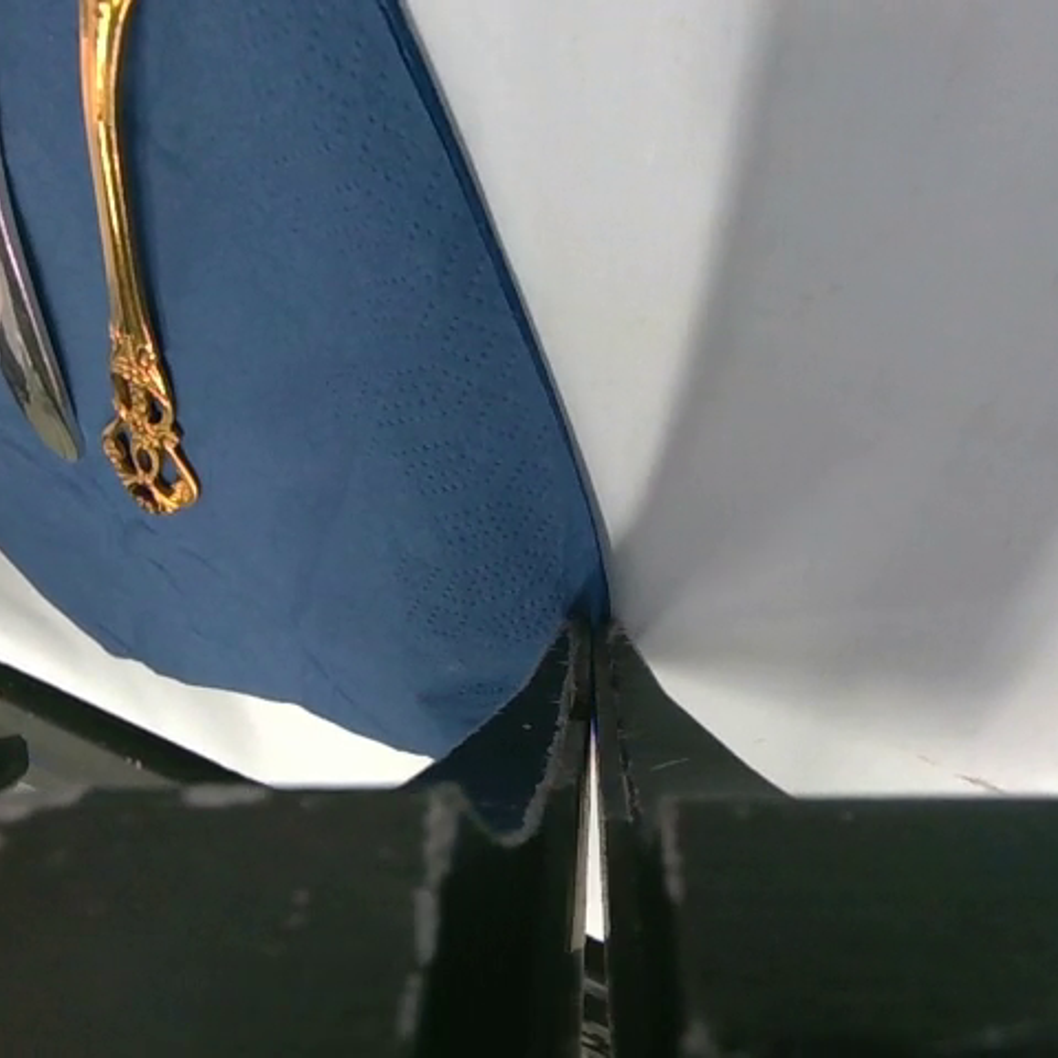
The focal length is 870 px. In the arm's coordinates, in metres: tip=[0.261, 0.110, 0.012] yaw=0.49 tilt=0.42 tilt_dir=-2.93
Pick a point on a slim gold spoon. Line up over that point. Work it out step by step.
Slim gold spoon: pixel (142, 439)
Where the gripper would land: (593, 630)
Gap right in the picture ≈ -0.083 m
Gap up in the picture ≈ 0.024 m
Picture right, in the arm's axes = (cos(yaw), sin(yaw)) = (cos(0.49), sin(0.49)) = (0.882, 0.471)
Picture up, in the arm's axes = (-sin(yaw), cos(yaw)) = (-0.471, 0.882)
Move = gap right * picture right + gap up * picture up = -0.083 * (0.882, 0.471) + 0.024 * (-0.471, 0.882) = (-0.085, -0.018) m
Goal = tip + move = (0.261, 0.110) + (-0.085, -0.018) = (0.176, 0.092) m
Length of the move = sqrt((-0.085)^2 + (-0.018)^2) = 0.087 m
Lined up before the move (within 0.02 m)? 0.087 >= 0.02, so no
